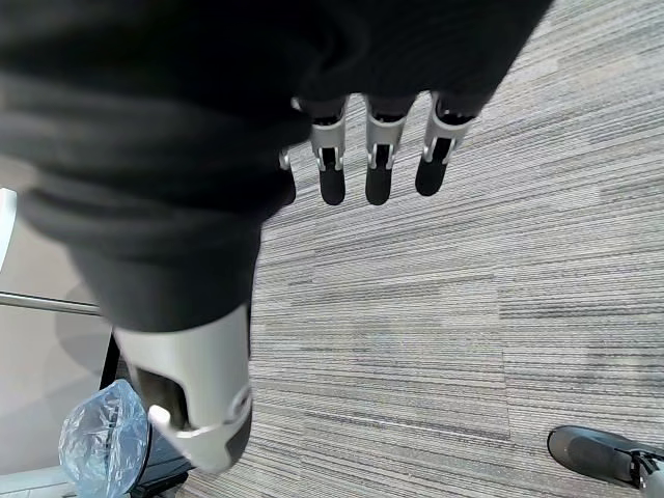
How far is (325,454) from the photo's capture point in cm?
70.4

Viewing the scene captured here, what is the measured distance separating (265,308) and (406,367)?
42.6 cm

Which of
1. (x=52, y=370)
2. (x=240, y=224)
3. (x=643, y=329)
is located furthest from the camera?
(x=52, y=370)

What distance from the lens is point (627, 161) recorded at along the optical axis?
1.658 ft

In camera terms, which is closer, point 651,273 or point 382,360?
point 651,273

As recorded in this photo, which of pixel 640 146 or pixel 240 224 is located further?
pixel 640 146

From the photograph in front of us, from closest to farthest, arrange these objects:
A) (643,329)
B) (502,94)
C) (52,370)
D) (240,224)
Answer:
1. (240,224)
2. (643,329)
3. (502,94)
4. (52,370)

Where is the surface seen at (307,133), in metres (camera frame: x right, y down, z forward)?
(-0.002, -0.028, 0.070)

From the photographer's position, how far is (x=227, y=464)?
0.107m

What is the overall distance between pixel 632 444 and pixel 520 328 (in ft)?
0.659

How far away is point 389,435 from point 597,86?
72.7 centimetres

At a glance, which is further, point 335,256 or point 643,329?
point 335,256

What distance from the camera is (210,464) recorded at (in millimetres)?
103

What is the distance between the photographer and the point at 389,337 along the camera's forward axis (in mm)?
676

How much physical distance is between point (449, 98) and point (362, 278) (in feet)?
2.194

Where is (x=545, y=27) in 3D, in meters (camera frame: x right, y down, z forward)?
(0.437, -0.456, 0.617)

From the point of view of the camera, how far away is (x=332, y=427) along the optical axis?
709mm

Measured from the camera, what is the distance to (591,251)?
0.511 metres

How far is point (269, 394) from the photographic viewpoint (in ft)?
2.730

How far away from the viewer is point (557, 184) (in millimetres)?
555

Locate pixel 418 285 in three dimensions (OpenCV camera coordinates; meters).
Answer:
(0.206, 0.044, 0.660)

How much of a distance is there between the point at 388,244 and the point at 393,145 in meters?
0.578

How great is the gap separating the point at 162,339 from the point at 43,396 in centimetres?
155.8
